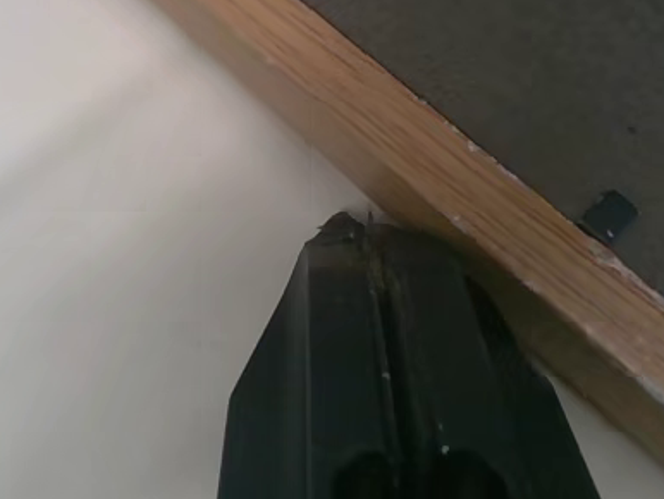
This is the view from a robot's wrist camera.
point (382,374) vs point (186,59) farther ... point (186,59)
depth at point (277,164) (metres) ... 0.101
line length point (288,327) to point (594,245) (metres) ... 0.036
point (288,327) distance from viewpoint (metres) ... 0.071
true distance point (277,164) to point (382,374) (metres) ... 0.046
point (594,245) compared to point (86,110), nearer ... point (594,245)
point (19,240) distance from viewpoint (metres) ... 0.101
